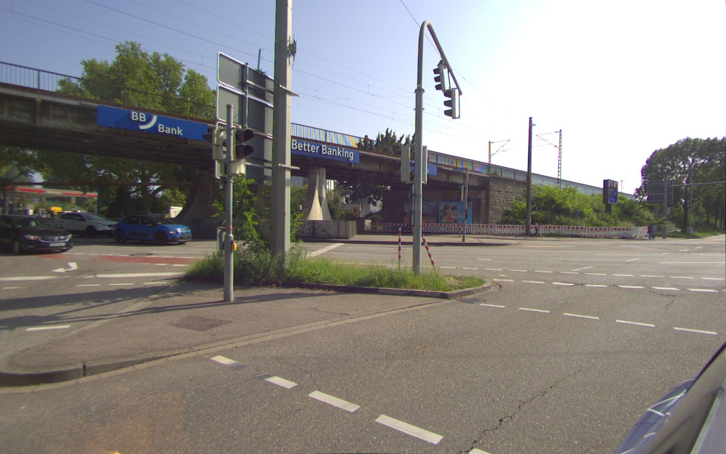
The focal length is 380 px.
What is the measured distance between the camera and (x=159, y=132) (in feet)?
62.8

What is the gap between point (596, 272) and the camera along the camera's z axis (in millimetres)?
10433

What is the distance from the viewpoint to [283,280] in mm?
8444

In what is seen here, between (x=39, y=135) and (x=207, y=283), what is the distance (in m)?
18.1

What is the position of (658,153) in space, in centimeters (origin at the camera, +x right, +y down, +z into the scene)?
(4276, -949, 5345)

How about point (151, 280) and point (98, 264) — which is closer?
point (151, 280)

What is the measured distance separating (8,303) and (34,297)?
488mm

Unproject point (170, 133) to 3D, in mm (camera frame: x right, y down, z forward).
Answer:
(-9748, -4460, 19502)

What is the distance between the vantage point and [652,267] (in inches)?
455

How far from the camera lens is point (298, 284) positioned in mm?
8338

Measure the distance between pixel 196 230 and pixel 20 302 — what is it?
18.4m

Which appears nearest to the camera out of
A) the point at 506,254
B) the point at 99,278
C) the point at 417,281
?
the point at 417,281

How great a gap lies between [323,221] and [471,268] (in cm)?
1288

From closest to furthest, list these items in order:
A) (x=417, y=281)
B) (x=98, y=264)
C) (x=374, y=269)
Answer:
1. (x=417, y=281)
2. (x=374, y=269)
3. (x=98, y=264)

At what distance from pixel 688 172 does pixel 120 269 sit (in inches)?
2817

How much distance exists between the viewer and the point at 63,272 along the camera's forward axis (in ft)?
33.3

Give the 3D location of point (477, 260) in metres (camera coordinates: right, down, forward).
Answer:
(4.23, 1.28, 13.33)

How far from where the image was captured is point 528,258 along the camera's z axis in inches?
554

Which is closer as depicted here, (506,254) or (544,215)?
(506,254)

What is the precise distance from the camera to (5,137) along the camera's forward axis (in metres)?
21.5

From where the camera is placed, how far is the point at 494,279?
30.7 feet

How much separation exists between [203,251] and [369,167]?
21.8 meters

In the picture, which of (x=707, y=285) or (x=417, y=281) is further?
(x=707, y=285)
